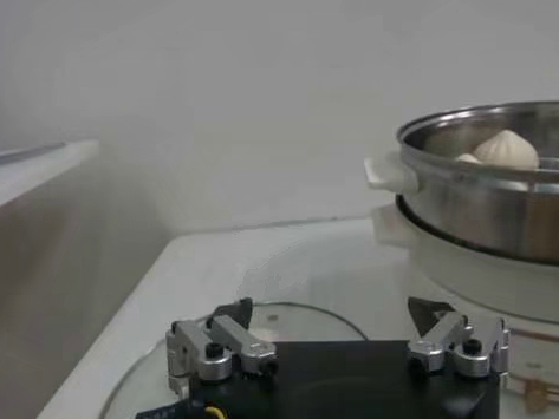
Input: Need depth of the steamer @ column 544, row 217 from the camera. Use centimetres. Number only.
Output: 25.8
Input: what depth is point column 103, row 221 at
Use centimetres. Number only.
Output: 78.8
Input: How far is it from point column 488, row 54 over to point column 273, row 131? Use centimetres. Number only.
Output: 38.1
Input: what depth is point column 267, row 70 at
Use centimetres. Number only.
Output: 65.3
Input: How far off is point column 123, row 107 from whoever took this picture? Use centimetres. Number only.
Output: 69.8
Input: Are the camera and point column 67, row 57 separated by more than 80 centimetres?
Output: no
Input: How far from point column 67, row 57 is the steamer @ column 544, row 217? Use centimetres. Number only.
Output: 72.4
